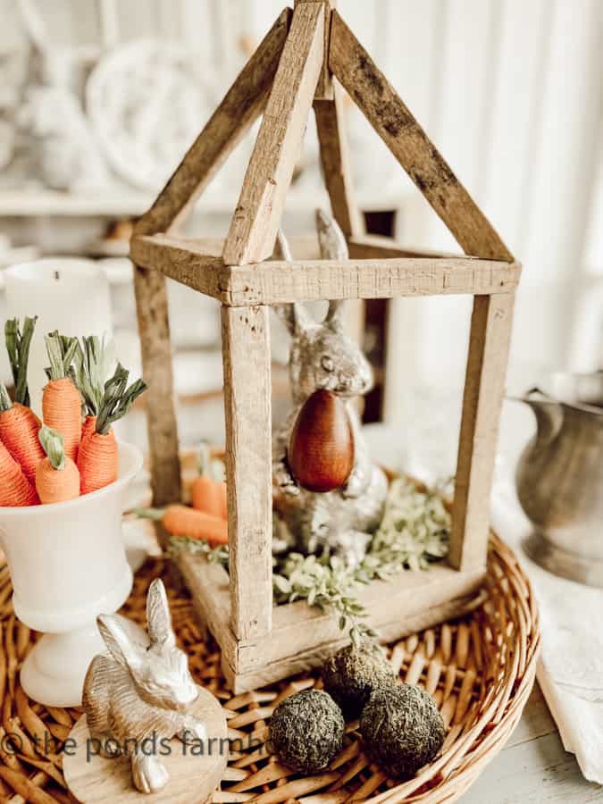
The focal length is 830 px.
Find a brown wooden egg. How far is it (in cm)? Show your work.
Location: (322, 443)
Opposite edges: (319, 490), (325, 390)
Span in the image = √((325 - 319)² + (490 - 390)²) = 100 px
True span ≈ 6.1 cm
Distance from the camera = focal length × true span / span in the image = 830 × 6.1 / 100 = 50.6 cm
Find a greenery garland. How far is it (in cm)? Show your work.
Location: (383, 558)
Opposite edges: (171, 553), (448, 529)
Span in the image = √((448 - 171)² + (553 - 529)²) = 278 px
True span ≈ 18.8 cm
Distance from the camera = focal length × true span / span in the image = 830 × 18.8 / 278 = 56.1 cm
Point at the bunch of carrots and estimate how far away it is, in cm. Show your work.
Location: (200, 506)
Opposite edges: (180, 536), (221, 464)
Span in the image = √((221 - 180)² + (536 - 464)²) = 83 px
True span ≈ 6.1 cm
Distance from the camera = focal length × true span / span in the image = 830 × 6.1 / 83 = 61.0 cm
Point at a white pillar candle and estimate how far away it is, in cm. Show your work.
Location: (58, 305)
Opposite edges: (31, 406), (72, 257)
Span in the image = √((72 - 31)² + (406 - 257)²) = 155 px
True span ≈ 10.0 cm
Distance from the camera = focal length × true span / span in the image = 830 × 10.0 / 155 = 53.5 cm
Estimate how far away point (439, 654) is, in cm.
54.4
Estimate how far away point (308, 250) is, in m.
0.66
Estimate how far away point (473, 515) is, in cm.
55.2
